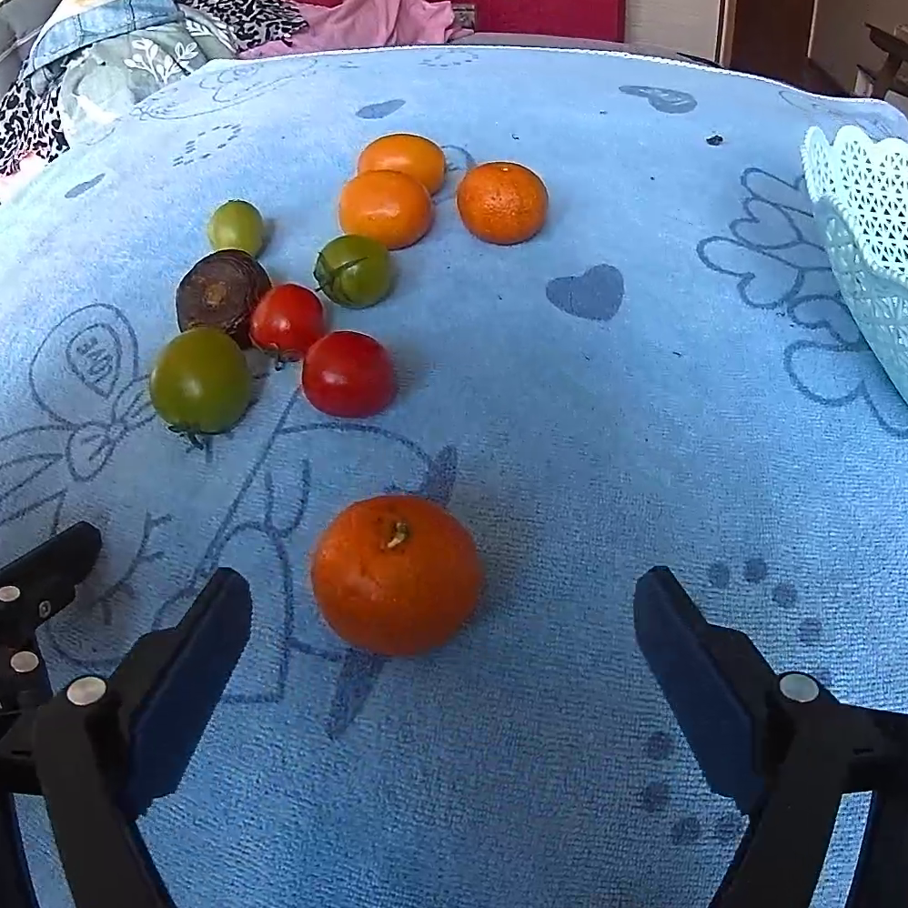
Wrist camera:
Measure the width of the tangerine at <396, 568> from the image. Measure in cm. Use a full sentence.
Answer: Side to side, the width of the tangerine at <396, 568> is about 3.9 cm.
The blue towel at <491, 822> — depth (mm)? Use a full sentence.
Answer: Relative to the camera, the blue towel at <491, 822> sits at a depth of 104 mm.
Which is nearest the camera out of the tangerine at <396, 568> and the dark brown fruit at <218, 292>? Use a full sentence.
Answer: Depth-wise, of the tangerine at <396, 568> and the dark brown fruit at <218, 292>, the nearer is the tangerine.
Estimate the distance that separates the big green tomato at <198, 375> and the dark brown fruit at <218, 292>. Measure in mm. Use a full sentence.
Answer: In the real scene, the big green tomato at <198, 375> and the dark brown fruit at <218, 292> are separated by 50 mm, point to point.
